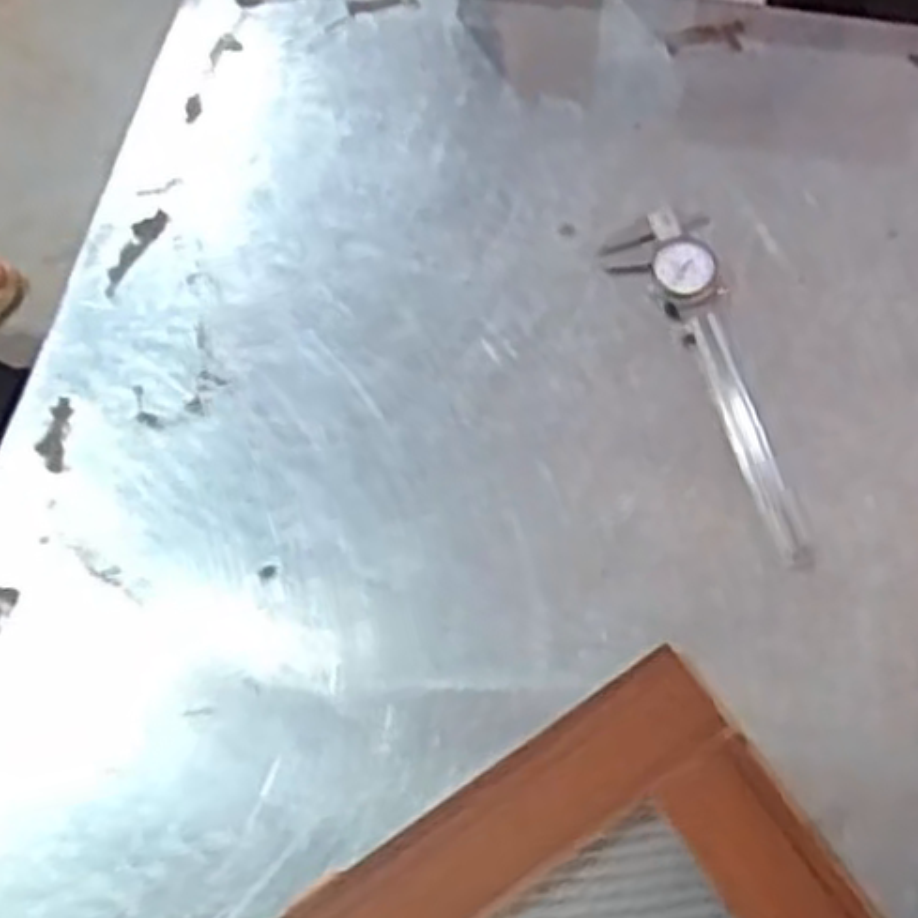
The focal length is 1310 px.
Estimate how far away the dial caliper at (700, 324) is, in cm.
75.5
